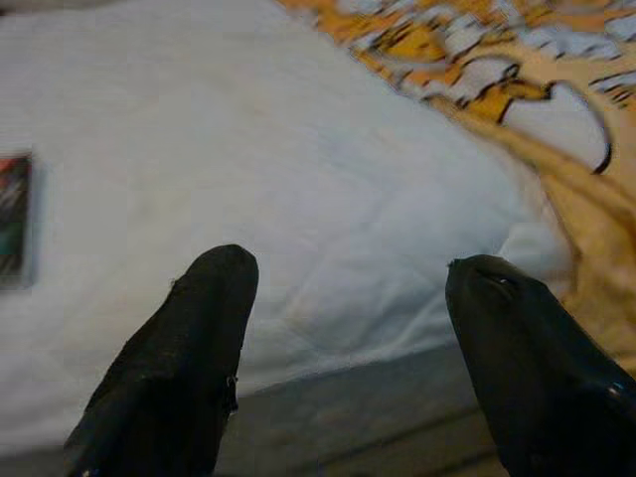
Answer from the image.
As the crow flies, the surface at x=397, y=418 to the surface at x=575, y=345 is 462 millimeters.
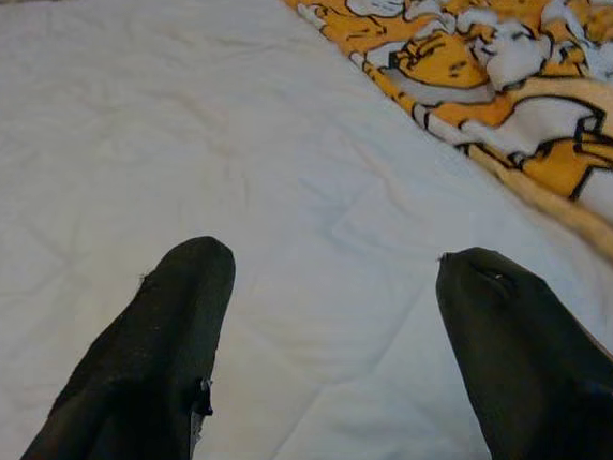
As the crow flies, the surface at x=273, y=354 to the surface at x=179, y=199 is 189 millimeters.
